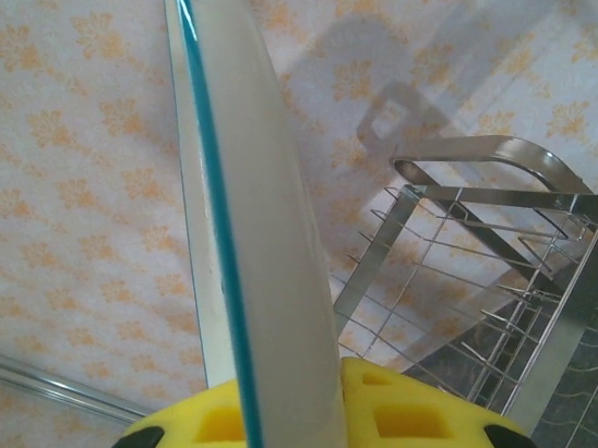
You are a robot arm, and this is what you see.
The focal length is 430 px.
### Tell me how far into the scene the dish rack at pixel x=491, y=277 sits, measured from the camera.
68 cm

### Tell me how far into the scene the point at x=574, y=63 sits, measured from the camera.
48 cm

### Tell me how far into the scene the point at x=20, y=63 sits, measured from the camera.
49 cm

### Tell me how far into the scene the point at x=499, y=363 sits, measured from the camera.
62 cm

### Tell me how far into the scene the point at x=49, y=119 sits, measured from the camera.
53 cm

